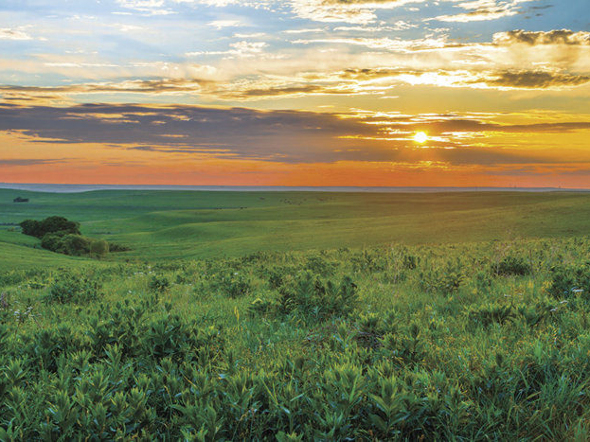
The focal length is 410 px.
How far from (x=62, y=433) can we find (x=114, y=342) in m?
2.04

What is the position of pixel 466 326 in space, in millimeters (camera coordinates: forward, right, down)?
(6366, 2597, 1598)

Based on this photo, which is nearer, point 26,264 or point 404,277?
point 404,277

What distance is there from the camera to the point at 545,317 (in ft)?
20.8

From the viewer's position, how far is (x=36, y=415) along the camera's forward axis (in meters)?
3.37

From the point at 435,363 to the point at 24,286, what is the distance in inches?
564

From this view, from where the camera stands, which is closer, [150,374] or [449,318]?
[150,374]

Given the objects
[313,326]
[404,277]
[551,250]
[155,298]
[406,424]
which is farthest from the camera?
[551,250]

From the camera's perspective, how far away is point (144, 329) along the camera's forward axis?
5.23 metres

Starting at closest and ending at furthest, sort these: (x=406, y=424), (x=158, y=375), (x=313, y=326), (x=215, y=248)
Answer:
(x=406, y=424), (x=158, y=375), (x=313, y=326), (x=215, y=248)

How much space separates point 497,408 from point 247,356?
268cm

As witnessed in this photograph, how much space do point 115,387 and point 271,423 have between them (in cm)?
147

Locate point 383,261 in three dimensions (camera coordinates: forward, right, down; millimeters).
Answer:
(14673, 3090, 1439)

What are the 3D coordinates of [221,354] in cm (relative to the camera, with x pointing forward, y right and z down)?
(504, -90, 163)

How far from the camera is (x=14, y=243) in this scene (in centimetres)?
6314

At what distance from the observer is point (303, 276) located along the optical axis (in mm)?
8406

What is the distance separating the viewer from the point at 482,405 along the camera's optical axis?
3.84m

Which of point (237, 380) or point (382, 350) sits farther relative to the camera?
point (382, 350)

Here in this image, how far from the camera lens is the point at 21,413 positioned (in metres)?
3.43

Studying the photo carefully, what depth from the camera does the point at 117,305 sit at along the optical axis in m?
6.38

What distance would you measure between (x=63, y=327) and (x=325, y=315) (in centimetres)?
404

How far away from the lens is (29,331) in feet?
20.7

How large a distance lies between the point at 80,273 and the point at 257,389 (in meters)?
17.7
